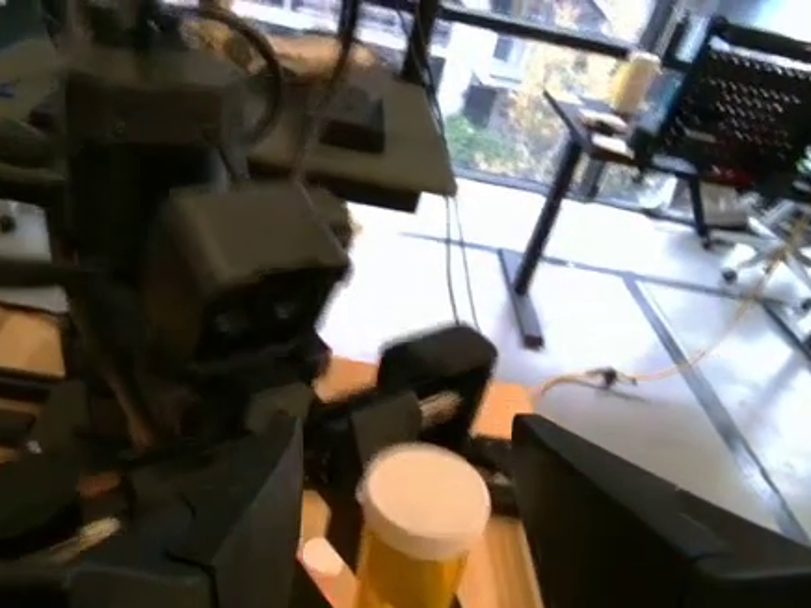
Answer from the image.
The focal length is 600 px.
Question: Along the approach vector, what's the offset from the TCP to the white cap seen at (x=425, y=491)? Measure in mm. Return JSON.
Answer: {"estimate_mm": 9}

